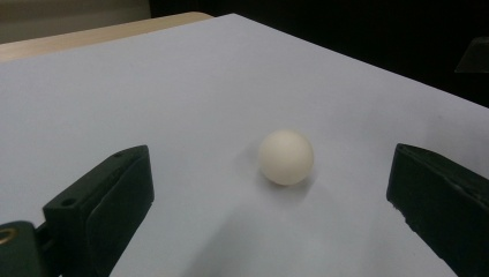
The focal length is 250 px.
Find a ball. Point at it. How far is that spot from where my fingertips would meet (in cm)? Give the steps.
Where the fingertips would meet: at (266, 155), depth ≈ 11.4 cm
Ball: at (285, 157), depth ≈ 16.6 cm
Ahead = object depth - fingertip depth = 16.6 - 11.4 = 5.2 cm
Right of the fingertips ≈ 1.7 cm
Down from the fingertips ≈ 0.5 cm
Total distance = √(ahead² + right² + down²) = √(5.2² + 1.7² + 0.5²) = 5.5 cm
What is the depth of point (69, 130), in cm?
20.0
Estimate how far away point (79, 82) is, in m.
0.251
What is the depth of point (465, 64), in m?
0.185
